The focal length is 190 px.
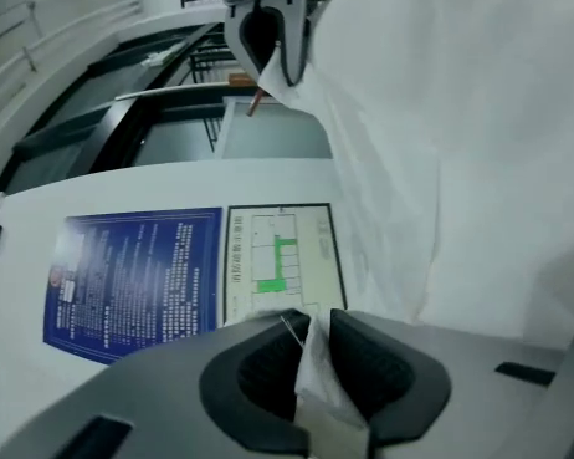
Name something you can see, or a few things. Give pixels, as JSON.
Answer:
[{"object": "thin white cloth", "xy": [511, 115]}, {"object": "blue printed notice", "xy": [137, 276]}]

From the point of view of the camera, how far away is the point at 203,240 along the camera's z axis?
34.7cm

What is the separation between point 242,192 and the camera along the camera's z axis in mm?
399

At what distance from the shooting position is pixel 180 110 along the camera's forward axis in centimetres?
114.4

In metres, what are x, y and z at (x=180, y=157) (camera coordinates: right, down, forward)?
(-0.636, -0.410, 1.024)

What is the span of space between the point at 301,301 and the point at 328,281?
61 mm

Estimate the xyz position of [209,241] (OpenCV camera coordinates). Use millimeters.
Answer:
(-144, 23, 347)

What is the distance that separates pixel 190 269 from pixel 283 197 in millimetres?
228

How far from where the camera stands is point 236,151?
0.969 metres

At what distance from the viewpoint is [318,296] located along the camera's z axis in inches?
12.57

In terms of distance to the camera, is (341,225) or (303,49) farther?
(341,225)

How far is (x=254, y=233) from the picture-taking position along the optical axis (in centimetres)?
35.9

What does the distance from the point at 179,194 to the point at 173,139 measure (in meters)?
1.001

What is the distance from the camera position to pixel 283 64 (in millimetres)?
161

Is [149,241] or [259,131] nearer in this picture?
[149,241]

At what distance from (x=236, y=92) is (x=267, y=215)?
1.184 meters

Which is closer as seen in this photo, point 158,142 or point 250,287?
point 250,287

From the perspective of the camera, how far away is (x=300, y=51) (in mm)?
147
